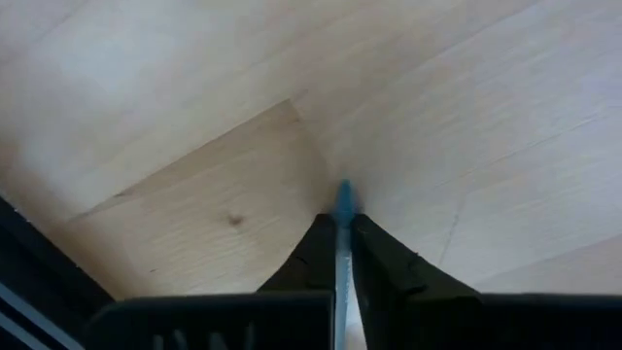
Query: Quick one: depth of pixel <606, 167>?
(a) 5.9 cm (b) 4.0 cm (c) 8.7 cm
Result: (c) 8.7 cm
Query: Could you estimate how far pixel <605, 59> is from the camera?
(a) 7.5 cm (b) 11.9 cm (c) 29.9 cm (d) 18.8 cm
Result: (a) 7.5 cm
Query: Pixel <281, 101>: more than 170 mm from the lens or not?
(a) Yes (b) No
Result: (b) No
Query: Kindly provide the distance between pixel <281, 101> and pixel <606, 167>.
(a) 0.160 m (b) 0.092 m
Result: (b) 0.092 m
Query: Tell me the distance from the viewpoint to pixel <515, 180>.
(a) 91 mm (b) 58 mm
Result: (a) 91 mm
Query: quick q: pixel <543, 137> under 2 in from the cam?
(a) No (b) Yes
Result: (a) No
